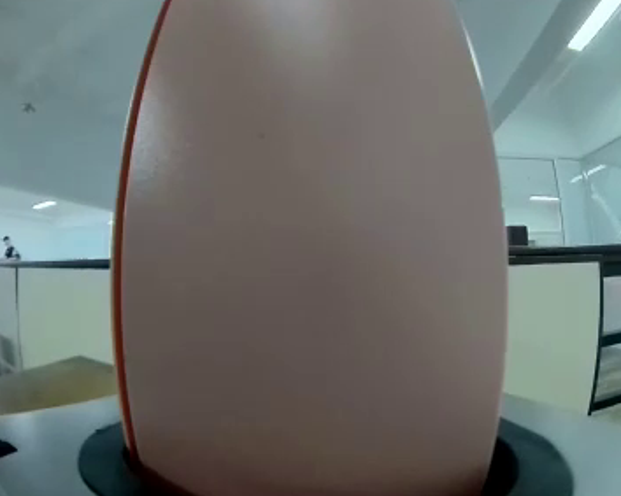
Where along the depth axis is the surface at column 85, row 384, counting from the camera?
426 millimetres
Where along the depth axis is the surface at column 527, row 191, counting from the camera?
2607 millimetres
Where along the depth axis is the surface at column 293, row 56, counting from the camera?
54 millimetres
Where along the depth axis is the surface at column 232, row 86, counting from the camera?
54 millimetres
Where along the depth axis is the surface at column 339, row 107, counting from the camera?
52 millimetres
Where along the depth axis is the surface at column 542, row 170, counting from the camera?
2508 millimetres
